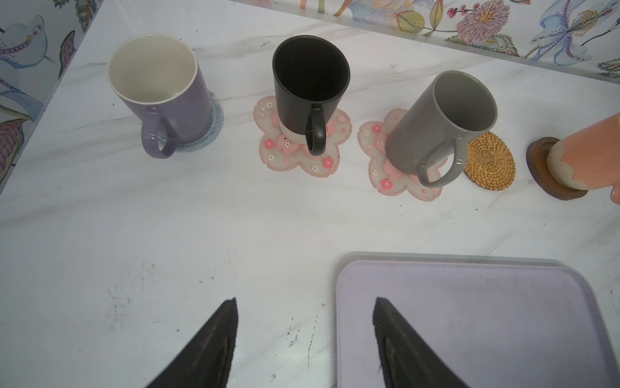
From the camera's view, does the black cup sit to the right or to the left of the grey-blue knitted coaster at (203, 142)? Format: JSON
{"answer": "right"}
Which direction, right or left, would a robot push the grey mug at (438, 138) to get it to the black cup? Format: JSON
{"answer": "left"}
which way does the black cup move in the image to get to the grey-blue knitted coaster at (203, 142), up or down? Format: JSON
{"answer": "down"}
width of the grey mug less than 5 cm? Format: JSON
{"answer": false}
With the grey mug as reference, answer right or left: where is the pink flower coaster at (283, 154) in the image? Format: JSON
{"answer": "left"}
